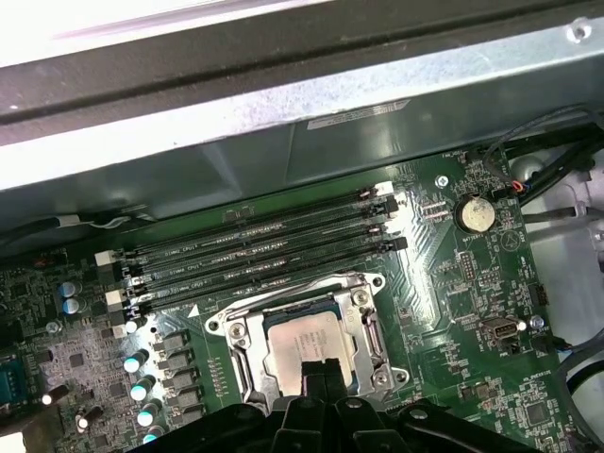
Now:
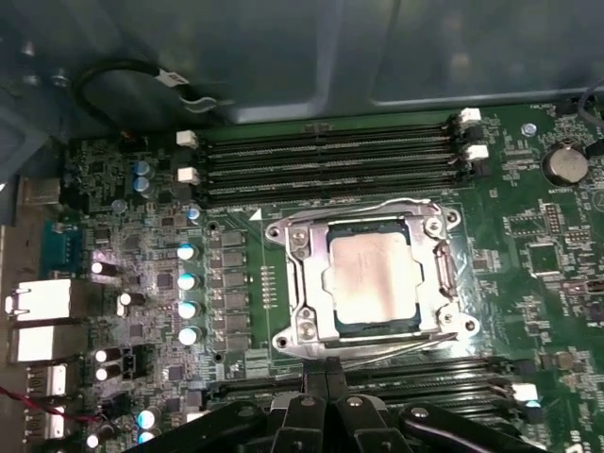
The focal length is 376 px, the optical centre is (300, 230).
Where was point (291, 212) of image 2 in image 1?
[226, 303]
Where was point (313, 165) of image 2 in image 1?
[240, 253]
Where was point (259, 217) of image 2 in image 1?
[196, 313]
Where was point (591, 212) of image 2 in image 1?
[499, 253]
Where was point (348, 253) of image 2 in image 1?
[285, 337]
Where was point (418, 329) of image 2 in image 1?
[356, 392]
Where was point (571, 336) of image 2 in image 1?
[486, 367]
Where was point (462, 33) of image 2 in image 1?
[361, 146]
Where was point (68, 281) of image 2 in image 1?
[20, 434]
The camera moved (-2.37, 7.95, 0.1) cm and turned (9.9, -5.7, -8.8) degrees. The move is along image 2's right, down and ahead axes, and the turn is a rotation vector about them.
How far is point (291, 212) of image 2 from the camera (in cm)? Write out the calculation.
Match in image 1: (226, 303)
Lens distortion: small
With the camera's turn undone = (226, 303) rotated by (-9.9, 5.7, 8.8) degrees = (246, 361)
Disparity in y = 361 - 212 = 149 px
Pixels from centre = 361 - 230 = 131 px
Depth = (focal length * move down - pixels from centre * move ahead) / disparity = (376 * 7.95 - 131 * 0.1) / 149 = (2989.2 - 13.1) / 149 = 2976.1 / 149 = 20.0 cm
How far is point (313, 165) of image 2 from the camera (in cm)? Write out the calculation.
Match in image 1: (240, 253)
Lens distortion: small
With the camera's turn undone = (240, 253) rotated by (-9.9, 5.7, 8.8) degrees = (269, 312)
Disparity in y = 312 - 165 = 147 px
Pixels from centre = 312 - 230 = 82 px
Depth = (focal length * move down - pixels from centre * move ahead) / disparity = (376 * 7.95 - 82 * 0.1) / 147 = (2989.2 - 8.2) / 147 = 2981 / 147 = 20.3 cm
